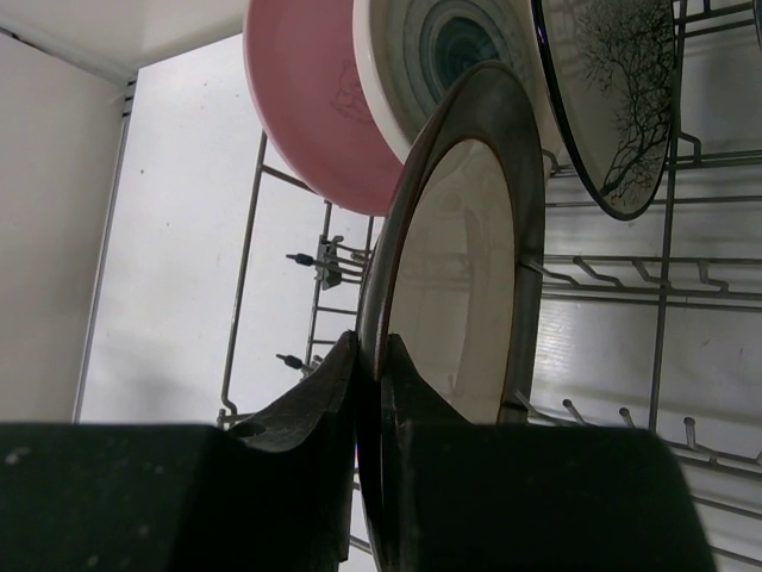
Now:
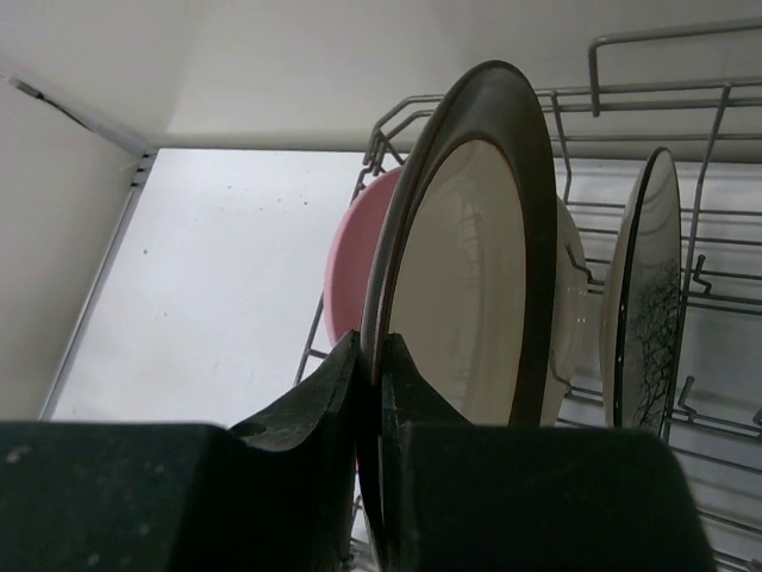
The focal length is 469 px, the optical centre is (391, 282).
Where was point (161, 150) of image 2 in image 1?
[140, 71]
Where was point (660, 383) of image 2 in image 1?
[656, 128]
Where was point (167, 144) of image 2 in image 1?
[145, 64]
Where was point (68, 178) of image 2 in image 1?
[58, 114]
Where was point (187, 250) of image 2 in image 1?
[177, 158]
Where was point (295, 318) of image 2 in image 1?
[282, 191]
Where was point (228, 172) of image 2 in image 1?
[201, 70]
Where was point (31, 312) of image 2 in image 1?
[54, 251]
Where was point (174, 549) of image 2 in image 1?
on the gripper
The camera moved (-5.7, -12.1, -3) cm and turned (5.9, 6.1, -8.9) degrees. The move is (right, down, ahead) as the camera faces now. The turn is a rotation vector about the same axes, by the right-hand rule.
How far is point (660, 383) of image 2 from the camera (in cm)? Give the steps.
In image 1: (656, 128)
Lens distortion: small
With the camera's turn undone = (656, 128) rotated by (-5.9, -6.1, 8.9) degrees = (604, 222)
Parallax in y = 222 - 383 = -161 px
Pixels from centre = 222 - 282 = -60 px
Depth = (focal length · move down - pixels from centre · move ahead) / parallax = (469 · (-12.1) - (-60) · (-3)) / (-161) = (-5674.9 - 180) / (-161) = -5854.9 / (-161) = 36.4 cm
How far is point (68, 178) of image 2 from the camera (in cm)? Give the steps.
In image 1: (58, 114)
Lens distortion: small
With the camera's turn undone = (58, 114) rotated by (-5.9, -6.1, 8.9) degrees = (20, 100)
Parallax in y = 100 - 178 = -78 px
Pixels from centre = 100 - 282 = -182 px
Depth = (focal length · move down - pixels from centre · move ahead) / parallax = (469 · (-12.1) - (-182) · (-3)) / (-78) = (-5674.9 - 546) / (-78) = -6220.9 / (-78) = 79.8 cm
